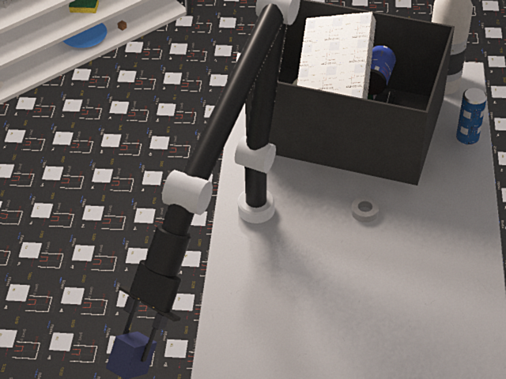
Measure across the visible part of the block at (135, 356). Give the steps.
Real size: about 7.7 cm
Edges: (111, 348), (150, 361)
Size in the image = sqrt((150 - 111)^2 + (361 - 348)^2) = 41 px
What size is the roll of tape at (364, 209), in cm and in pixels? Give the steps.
Real size: about 5.8 cm
Edges: (351, 209), (378, 209)
Size in the image = 378 - 351 = 27 px
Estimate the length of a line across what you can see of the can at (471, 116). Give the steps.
Real size: about 5.2 cm
Edges: (459, 114), (482, 118)
Size in the image = sqrt((482 - 459)^2 + (118 - 114)^2) = 23 px
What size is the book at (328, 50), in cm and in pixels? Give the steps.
Real size: about 16.1 cm
Edges: (302, 48), (371, 55)
Size in the image = sqrt((371 - 302)^2 + (55 - 48)^2) = 69 px
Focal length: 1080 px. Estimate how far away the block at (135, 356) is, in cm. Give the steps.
Distance from the camera = focal length * real size / size in the image = 1080 * 7.7 / 41 = 202.8 cm
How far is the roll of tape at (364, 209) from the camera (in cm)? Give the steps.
Distance from the camera = focal length * real size / size in the image = 1080 * 5.8 / 27 = 232.0 cm
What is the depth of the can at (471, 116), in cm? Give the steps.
Distance from the camera = focal length * real size / size in the image = 1080 * 5.2 / 23 = 244.2 cm
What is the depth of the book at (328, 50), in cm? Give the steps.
Distance from the camera = focal length * real size / size in the image = 1080 * 16.1 / 69 = 252.0 cm
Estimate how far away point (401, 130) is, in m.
2.291
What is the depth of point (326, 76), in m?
2.372
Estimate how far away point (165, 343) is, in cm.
304.2
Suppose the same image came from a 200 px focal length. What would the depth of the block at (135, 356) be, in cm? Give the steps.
Distance from the camera = focal length * real size / size in the image = 200 * 7.7 / 41 = 37.6 cm
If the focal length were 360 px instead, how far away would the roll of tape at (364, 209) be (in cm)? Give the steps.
Distance from the camera = focal length * real size / size in the image = 360 * 5.8 / 27 = 77.3 cm
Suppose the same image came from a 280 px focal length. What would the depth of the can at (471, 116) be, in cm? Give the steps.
Distance from the camera = focal length * real size / size in the image = 280 * 5.2 / 23 = 63.3 cm
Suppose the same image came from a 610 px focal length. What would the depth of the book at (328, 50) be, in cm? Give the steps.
Distance from the camera = focal length * real size / size in the image = 610 * 16.1 / 69 = 142.3 cm
